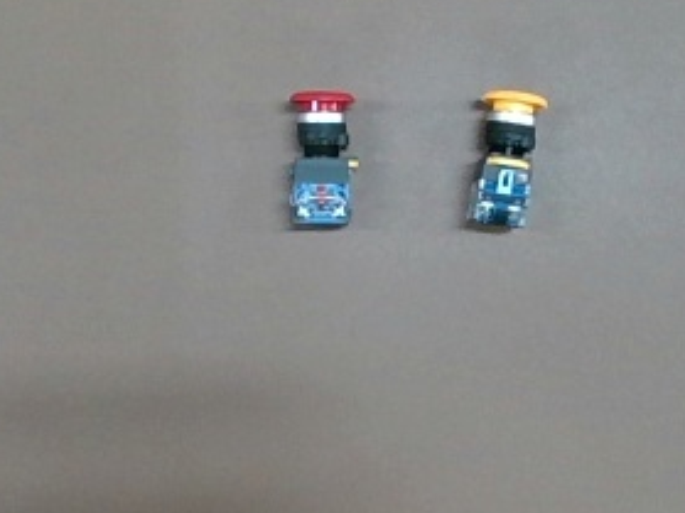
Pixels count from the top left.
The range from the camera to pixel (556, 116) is 0.591 m.
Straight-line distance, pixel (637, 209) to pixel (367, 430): 0.215 m.
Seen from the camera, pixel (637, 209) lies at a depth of 0.592 m.
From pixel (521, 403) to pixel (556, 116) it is 0.178 m.
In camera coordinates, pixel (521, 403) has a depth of 0.593 m.
